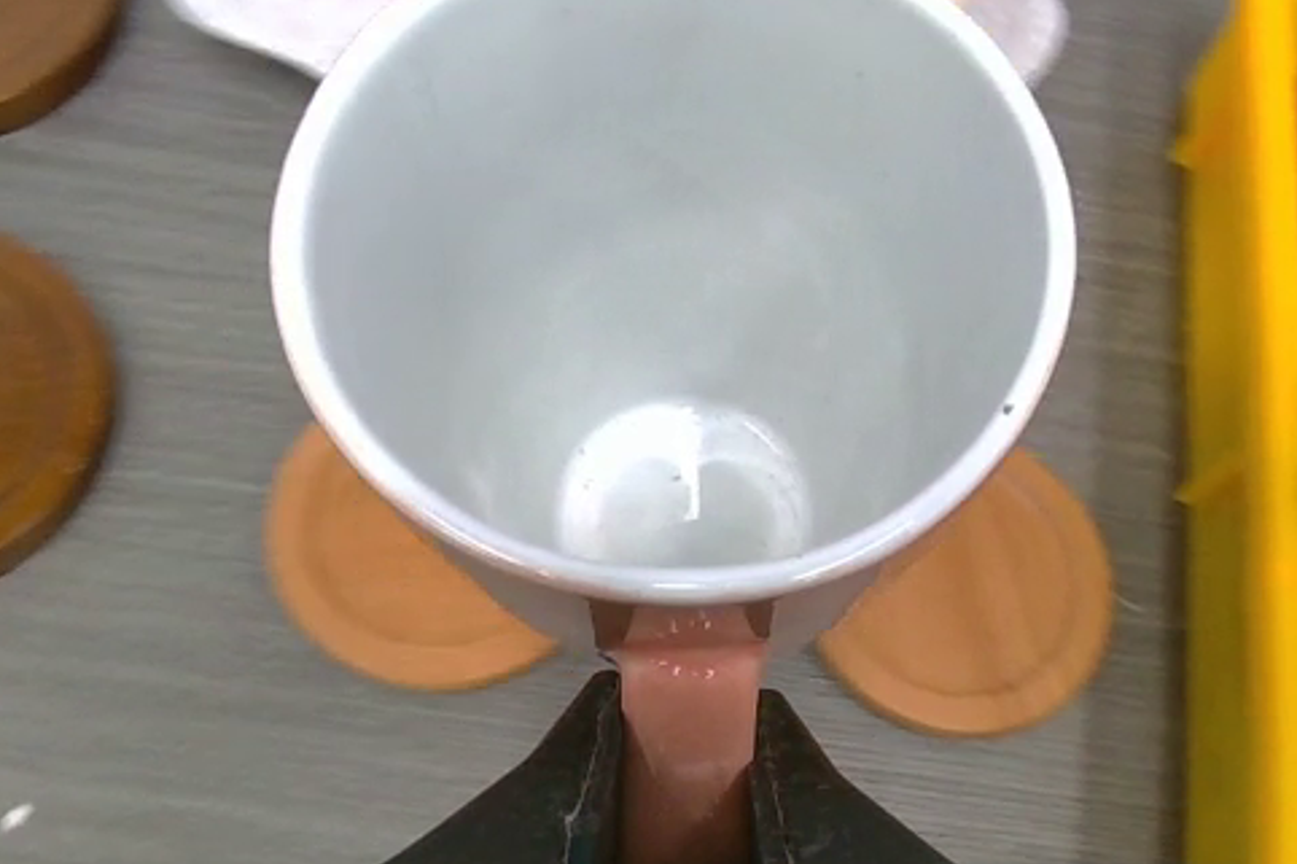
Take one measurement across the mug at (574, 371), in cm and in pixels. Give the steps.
True size ~ 7.0 cm
Opposite edges: (274, 215), (911, 547)
Apparent size = sqrt((911 - 274)**2 + (547 - 215)**2) = 718 px
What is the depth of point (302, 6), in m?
0.32
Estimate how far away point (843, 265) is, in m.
0.14
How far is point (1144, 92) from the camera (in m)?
0.37
